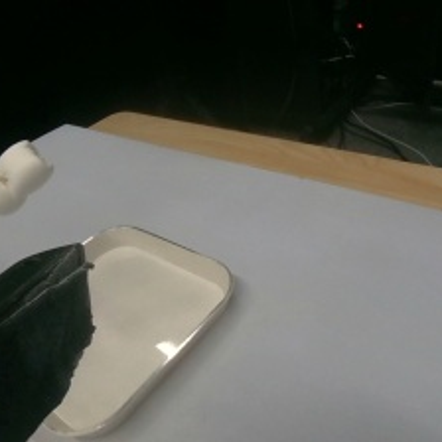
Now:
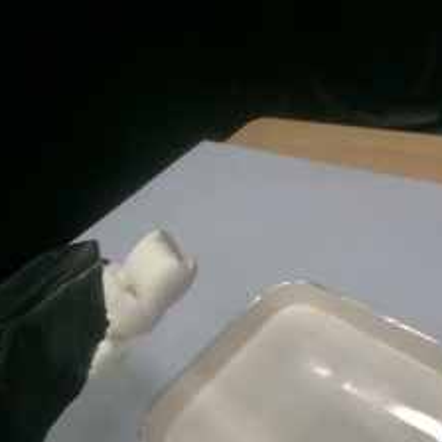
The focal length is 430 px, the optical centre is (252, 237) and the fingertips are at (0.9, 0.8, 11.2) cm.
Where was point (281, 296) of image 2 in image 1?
[109, 239]
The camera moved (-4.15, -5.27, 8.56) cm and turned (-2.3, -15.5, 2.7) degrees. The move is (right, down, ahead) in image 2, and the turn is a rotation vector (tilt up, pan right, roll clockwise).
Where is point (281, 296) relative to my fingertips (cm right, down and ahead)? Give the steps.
Match in image 1: (109, 239)
Lens distortion: small
Without the rotation = (109, 239) rotated by (2.3, 15.5, -2.7) degrees = (230, 226)
Parallax in y = 226 - 296 = -70 px
Pixels from centre = 226 - 237 = -11 px
Depth = (focal length · move down - pixels from centre · move ahead) / parallax = (430 · (-5.27) - (-11) · 8.56) / (-70) = (-2266.1 - (-94.16)) / (-70) = -2171.94 / (-70) = 31.0 cm
Right of the camera = (x - centre x) · depth / focal length = (281 - 252) · 31.0 / 430 = 2.1 cm
Down from the camera = (y - centre y) · depth / focal length = (296 - 237) · 31.0 / 430 = 4.3 cm
Offset = (right, down, depth) - fingertips = (2.1, 4.3, 31.0) - (0.9, 0.8, 11.2) = (1.2, 3.5, 19.8) cm
Between the fingers? no
